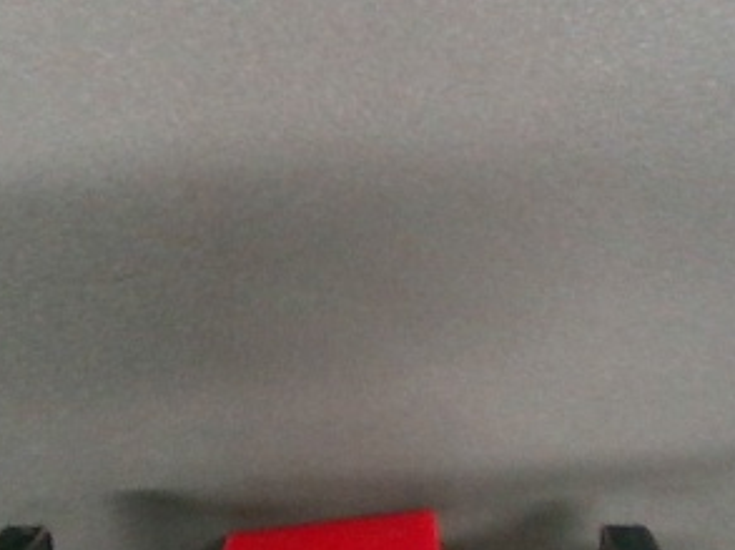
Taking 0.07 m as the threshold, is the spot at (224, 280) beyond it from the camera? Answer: Yes
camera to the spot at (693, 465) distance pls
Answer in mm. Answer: 158 mm
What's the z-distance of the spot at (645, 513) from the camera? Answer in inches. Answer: 6 in
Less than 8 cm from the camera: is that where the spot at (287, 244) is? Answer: No
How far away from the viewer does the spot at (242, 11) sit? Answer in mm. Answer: 138 mm
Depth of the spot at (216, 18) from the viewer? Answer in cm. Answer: 14 cm
